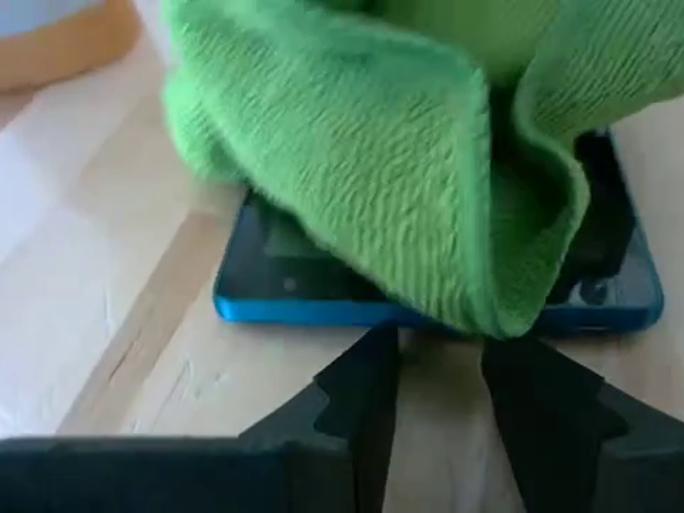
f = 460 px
- Gripper-to-blue-edged tablet alignment offset, please. Reply in plain English.
- Just 3.6 centimeters to the left and 1.5 centimeters up.
- remaining end effector advance to the orange bottle? Reply in plain English.
- Around 9.0 centimeters forward.
- How should I move — left/right, up/down — so the gripper aims at the cloth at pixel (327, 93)? Reply in plain English.
- Shift 2.3 centimeters to the left and 5.5 centimeters up.
